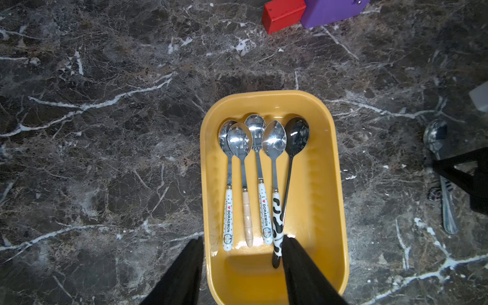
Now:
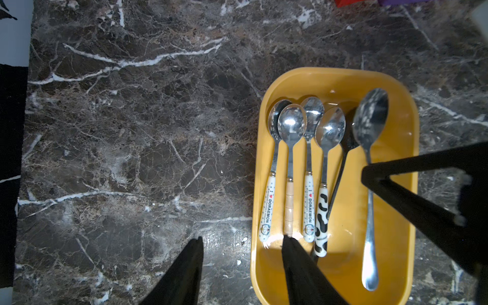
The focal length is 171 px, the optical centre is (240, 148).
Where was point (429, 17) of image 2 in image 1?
[347, 32]
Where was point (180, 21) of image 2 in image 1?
[133, 64]
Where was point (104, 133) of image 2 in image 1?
[72, 172]
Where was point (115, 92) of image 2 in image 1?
[79, 133]
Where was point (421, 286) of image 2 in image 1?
[376, 268]
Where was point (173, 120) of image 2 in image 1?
[135, 151]
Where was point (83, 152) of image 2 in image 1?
[53, 193]
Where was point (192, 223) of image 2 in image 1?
[162, 244]
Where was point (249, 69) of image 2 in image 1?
[199, 97]
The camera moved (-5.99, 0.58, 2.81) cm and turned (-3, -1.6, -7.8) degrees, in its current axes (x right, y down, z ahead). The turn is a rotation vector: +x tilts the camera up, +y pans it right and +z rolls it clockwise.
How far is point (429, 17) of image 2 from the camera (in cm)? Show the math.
Match in image 1: (347, 32)
Lens distortion: small, but non-square pixels can throw off triangulation
Depth by eye ~ 24.2 cm
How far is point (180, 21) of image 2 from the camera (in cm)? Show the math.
Match in image 1: (133, 64)
Lens distortion: small, but non-square pixels can throw off triangulation
Depth by eye ~ 24.5 cm
